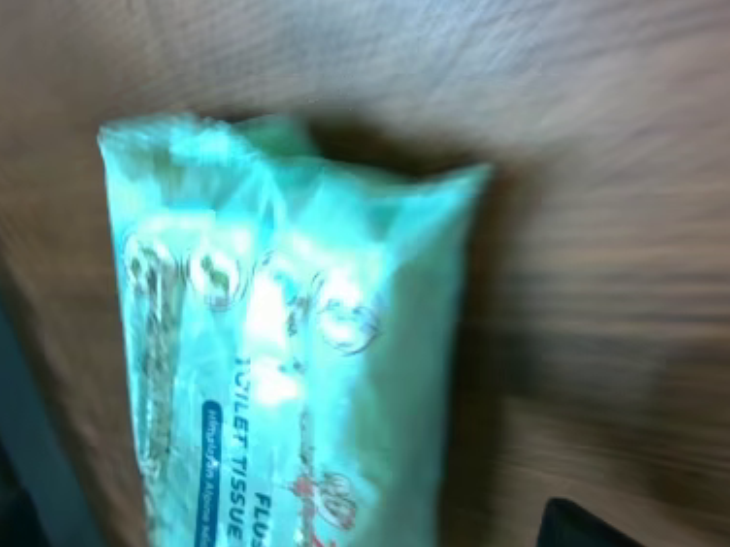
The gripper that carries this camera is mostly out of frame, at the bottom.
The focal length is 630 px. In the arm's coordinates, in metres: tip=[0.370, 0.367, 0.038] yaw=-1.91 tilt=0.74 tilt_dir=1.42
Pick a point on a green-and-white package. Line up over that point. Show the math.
Green-and-white package: pixel (290, 251)
Where the gripper would land: (380, 441)
Gap right in the picture ~ -0.020 m
Gap up in the picture ~ 0.031 m
Picture right, in the arm's axes = (cos(yaw), sin(yaw)) = (cos(-1.91), sin(-1.91)) = (-0.333, -0.943)
Picture up, in the arm's axes = (-sin(yaw), cos(yaw)) = (0.943, -0.333)
Move = gap right * picture right + gap up * picture up = -0.020 * (-0.333, -0.943) + 0.031 * (0.943, -0.333) = (0.036, 0.009) m
Target = tip + move = (0.370, 0.367) + (0.036, 0.009) = (0.406, 0.376) m
Distance to move = sqrt(0.036**2 + 0.009**2) = 0.037 m
Lined up to begin with (within 0.02 m)? 0.037 >= 0.02, so no
